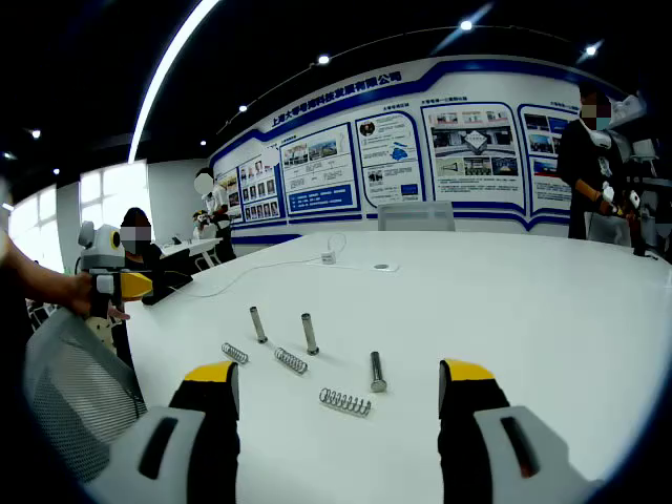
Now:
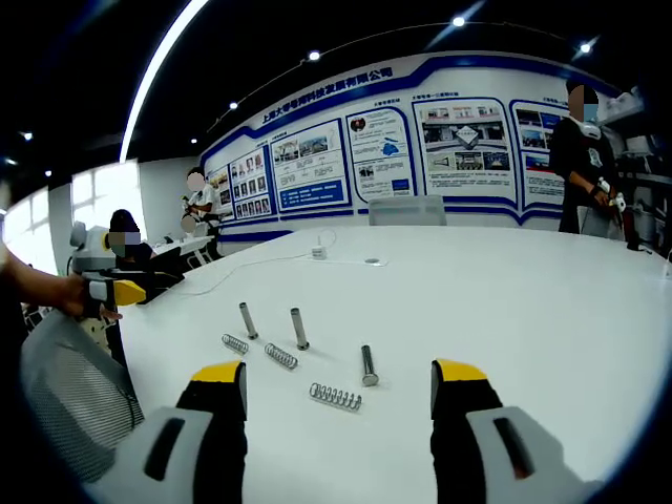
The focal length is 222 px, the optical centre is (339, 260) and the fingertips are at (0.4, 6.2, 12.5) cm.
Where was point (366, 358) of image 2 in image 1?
[375, 364]
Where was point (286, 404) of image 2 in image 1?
[295, 409]
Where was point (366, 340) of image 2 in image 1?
[375, 347]
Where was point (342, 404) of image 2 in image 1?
[352, 410]
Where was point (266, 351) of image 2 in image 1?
[276, 355]
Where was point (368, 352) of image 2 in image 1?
[376, 358]
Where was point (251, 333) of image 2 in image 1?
[260, 337]
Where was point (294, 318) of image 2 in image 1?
[305, 323]
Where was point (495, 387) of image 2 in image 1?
[501, 387]
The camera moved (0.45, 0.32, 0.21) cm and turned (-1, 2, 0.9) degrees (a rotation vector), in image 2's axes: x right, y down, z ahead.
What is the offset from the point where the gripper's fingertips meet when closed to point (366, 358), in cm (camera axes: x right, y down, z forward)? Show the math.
Same point in image 1: (375, 364)
Lens distortion: small
Without the rotation = (375, 364) rotated by (1, -2, -0.9) degrees = (368, 358)
Parallax in x = 368 − 366 = 2 px, too small to triangulate
Depth by eye ≈ 22.5 cm
Right of the camera ≈ 2.9 cm
Down from the camera ≈ 10.7 cm
From the fingertips = (right, down, depth) − fingertips = (2.9, 10.7, 22.5) − (0.4, 6.2, 12.5) = (2.5, 4.5, 10.0) cm
Would the fingertips close on that exact spot? no
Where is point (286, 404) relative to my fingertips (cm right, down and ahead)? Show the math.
Same point in image 1: (295, 409)
Lens distortion: too large to triangulate
Depth by eye ≈ 18.5 cm
Right of the camera ≈ -5.4 cm
Down from the camera ≈ 14.6 cm
From the fingertips = (right, down, depth) − fingertips = (-5.4, 14.6, 18.5) − (0.4, 6.2, 12.5) = (-5.8, 8.4, 6.0) cm
Would the fingertips close on that exact spot? no
